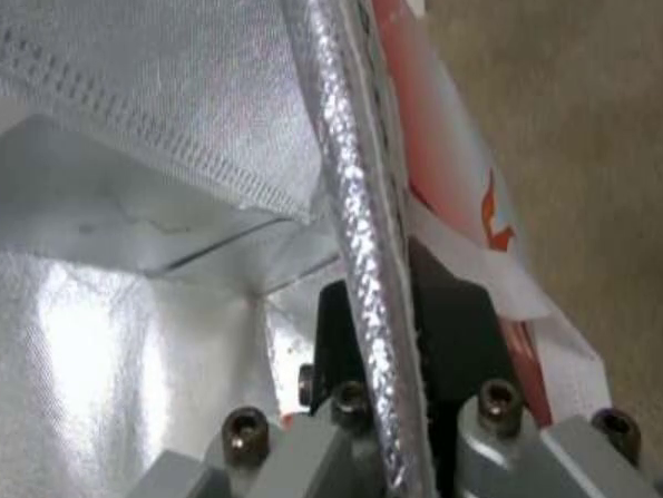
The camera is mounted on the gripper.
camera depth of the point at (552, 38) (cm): 86.1
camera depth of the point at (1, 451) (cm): 20.9
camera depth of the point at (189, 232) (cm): 22.4
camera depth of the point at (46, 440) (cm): 21.8
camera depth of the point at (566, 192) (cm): 69.4
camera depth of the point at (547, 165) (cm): 72.9
